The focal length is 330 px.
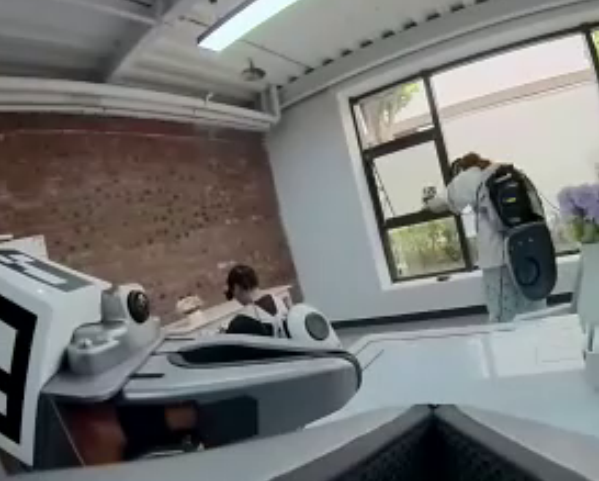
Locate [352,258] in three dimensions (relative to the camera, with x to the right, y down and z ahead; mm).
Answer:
(576, 197, 3780)

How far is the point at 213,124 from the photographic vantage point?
373.9 cm

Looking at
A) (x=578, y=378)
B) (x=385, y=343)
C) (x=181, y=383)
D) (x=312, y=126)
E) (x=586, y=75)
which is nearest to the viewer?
(x=181, y=383)

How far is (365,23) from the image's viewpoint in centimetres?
273.3

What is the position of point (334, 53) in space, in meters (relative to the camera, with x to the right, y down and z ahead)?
(0.253, -1.929, 3.299)

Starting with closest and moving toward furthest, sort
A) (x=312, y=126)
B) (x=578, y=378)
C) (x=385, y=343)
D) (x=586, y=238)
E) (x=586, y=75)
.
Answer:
(x=578, y=378)
(x=586, y=238)
(x=385, y=343)
(x=586, y=75)
(x=312, y=126)

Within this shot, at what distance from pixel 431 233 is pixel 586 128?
1940 mm

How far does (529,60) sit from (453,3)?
3.082 feet

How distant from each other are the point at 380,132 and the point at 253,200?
1.63 metres

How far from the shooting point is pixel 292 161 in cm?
409.2

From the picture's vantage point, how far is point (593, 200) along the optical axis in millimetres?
395

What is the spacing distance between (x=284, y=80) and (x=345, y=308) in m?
2.73

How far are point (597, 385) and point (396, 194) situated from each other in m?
3.40

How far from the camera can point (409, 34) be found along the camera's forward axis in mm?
2837

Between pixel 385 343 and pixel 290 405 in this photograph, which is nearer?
pixel 290 405

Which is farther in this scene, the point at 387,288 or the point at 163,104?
the point at 387,288

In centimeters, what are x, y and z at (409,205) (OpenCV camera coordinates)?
(116.4, -39.5, 351.3)

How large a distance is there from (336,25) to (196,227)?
7.419 ft

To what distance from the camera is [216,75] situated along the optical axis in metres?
3.43

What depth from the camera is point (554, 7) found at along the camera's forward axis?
2000 mm

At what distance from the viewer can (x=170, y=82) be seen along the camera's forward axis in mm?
3328

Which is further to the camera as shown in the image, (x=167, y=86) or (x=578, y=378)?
(x=167, y=86)

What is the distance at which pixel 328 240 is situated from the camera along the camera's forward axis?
3944 millimetres
